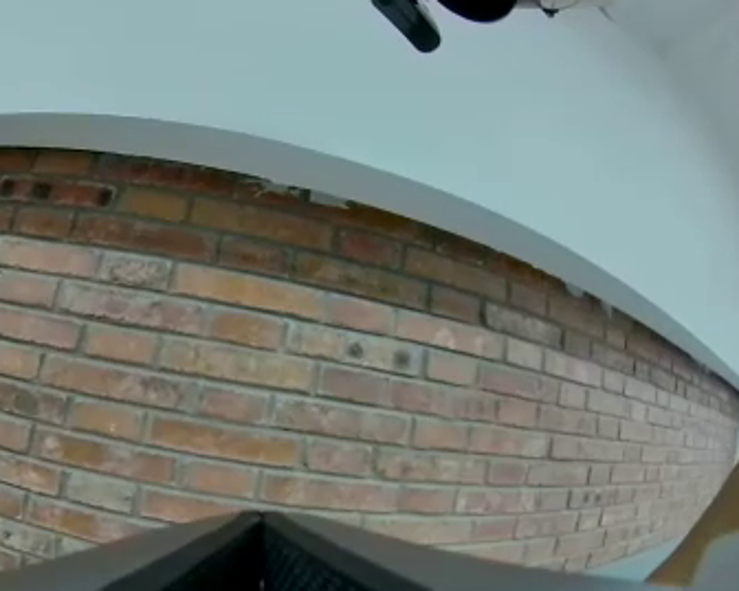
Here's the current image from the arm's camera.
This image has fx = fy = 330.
Out of the spot at pixel (x=172, y=135) and the brick wall at (x=223, y=389), closest to the camera is the spot at pixel (x=172, y=135).
Out of the spot at pixel (x=399, y=526) and the spot at pixel (x=174, y=62), closest to the camera is the spot at pixel (x=174, y=62).
Out of the spot at pixel (x=317, y=497) and the spot at pixel (x=465, y=284), closest to the camera is the spot at pixel (x=317, y=497).
From the lens, the spot at pixel (x=489, y=185) is about 19.7in away.
The camera is separated from the spot at pixel (x=423, y=139) by 18.4in.
The straight-line distance between the spot at pixel (x=465, y=284) and the brick wall at (x=223, y=389) is 17.8in.
In the real scene, the spot at pixel (x=174, y=62) and the spot at pixel (x=423, y=139) are separated by 13.5in, point to point.
